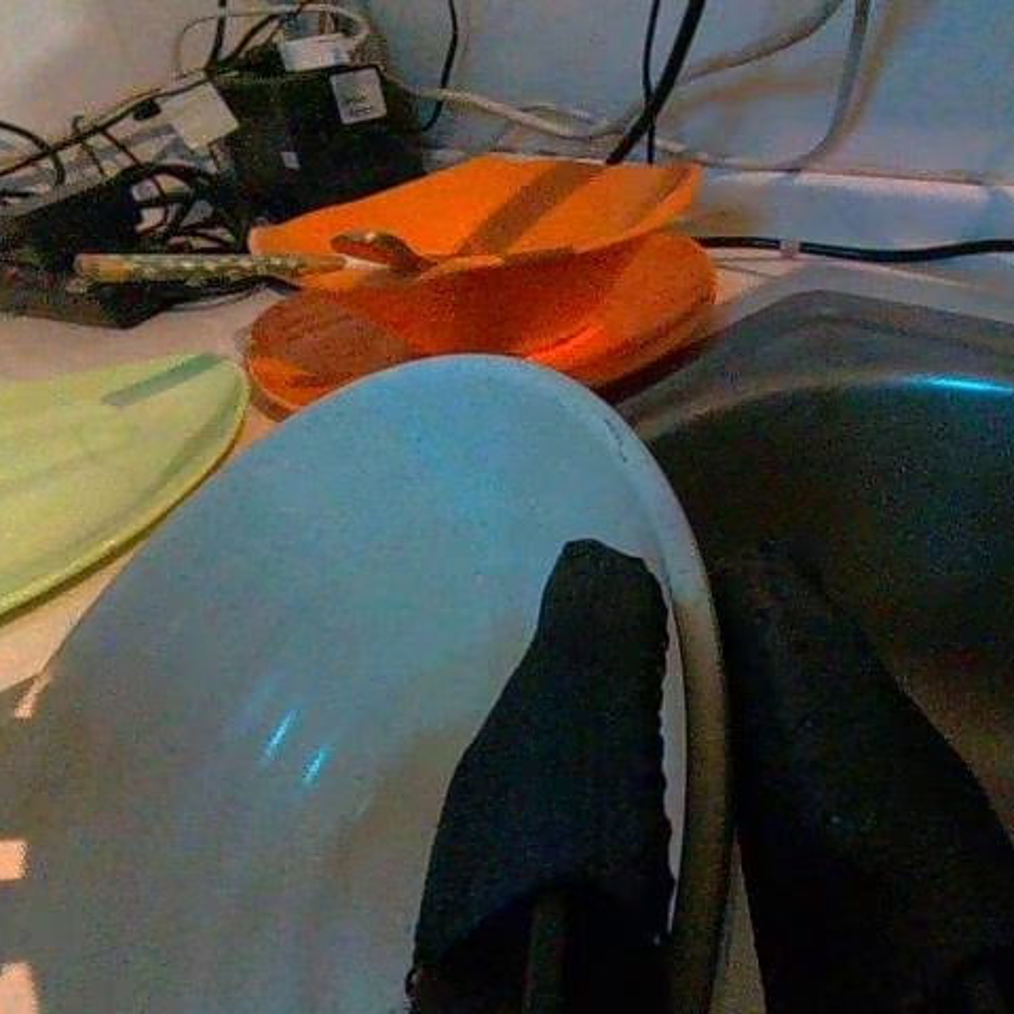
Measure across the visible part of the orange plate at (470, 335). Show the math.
Real span ≈ 21.0 cm
Edges: (250, 372), (713, 295)
Span in pixels = √((713 − 250)² + (372 − 295)²) = 469 px
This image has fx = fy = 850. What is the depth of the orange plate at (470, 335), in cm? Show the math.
Depth = focal length × real span / span in pixels = 850 × 21.0 / 469 = 38.1 cm
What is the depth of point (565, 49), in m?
0.514
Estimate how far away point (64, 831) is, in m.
0.154
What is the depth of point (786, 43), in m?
0.397
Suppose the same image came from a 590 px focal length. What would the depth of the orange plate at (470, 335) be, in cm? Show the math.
Depth = focal length × real span / span in pixels = 590 × 21.0 / 469 = 26.4 cm
